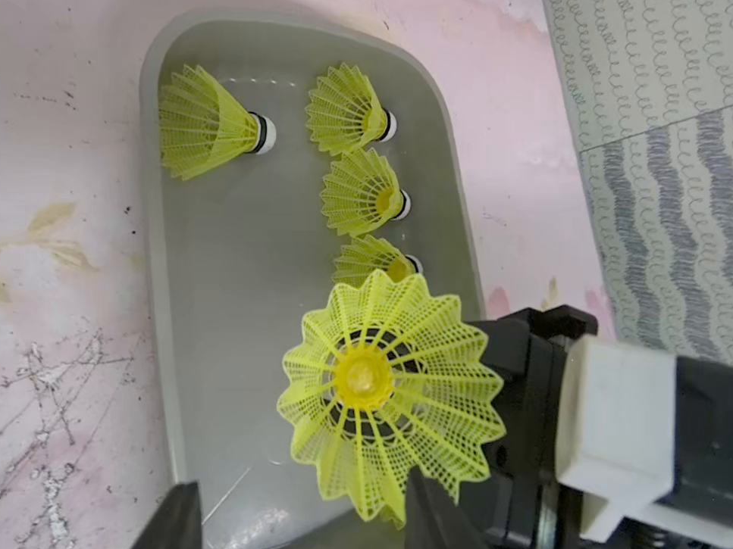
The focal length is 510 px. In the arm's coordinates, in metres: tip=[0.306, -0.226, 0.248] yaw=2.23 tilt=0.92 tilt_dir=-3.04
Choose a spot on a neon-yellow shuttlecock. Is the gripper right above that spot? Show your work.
Neon-yellow shuttlecock: at (389, 394)
Spot straight below the gripper: (65, 421)
Error right in the picture ≈ 0.048 m
Error up in the picture ≈ 0.017 m
Picture right, in the arm's axes = (cos(yaw), sin(yaw)) = (cos(2.23), sin(2.23)) = (-0.612, 0.790)
Picture up, in the arm's axes = (-sin(yaw), cos(yaw)) = (-0.790, -0.612)
Move = error right × picture right + error up × picture up = 0.048 × (-0.612, 0.790) + 0.017 × (-0.790, -0.612) = (-0.043, 0.028) m
New position = tip + move = (0.306, -0.226) + (-0.043, 0.028) = (0.263, -0.198) m
Length of the move = √((-0.043)² + 0.028²) = 0.051 m
Lined up (within 0.02 m)? 0.051 ≥ 0.02, so no
